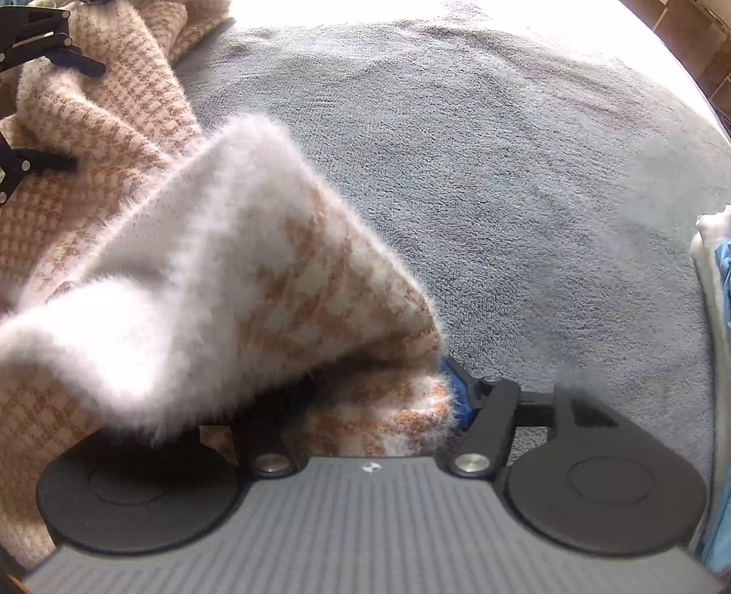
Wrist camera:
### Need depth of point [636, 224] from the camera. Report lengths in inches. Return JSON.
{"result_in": 8.5}

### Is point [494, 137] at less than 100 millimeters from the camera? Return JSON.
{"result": false}

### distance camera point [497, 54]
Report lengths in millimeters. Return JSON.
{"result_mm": 273}

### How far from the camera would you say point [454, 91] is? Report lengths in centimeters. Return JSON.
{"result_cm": 24.2}

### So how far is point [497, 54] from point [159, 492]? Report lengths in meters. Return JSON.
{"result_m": 0.408}

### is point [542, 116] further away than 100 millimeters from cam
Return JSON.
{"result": true}

